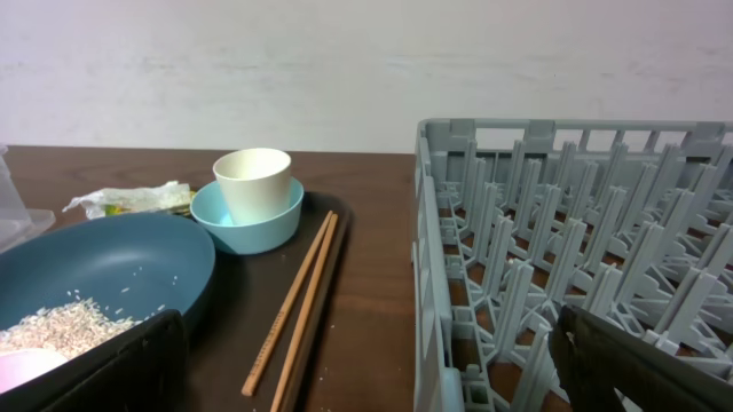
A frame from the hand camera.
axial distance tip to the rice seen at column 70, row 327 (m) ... 0.16
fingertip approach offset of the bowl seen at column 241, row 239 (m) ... 0.25
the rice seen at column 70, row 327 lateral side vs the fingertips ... left
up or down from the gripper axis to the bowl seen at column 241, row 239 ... down
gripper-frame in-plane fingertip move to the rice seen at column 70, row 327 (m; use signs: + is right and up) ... (-0.24, -0.15)
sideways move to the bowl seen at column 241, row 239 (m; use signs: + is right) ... -0.12
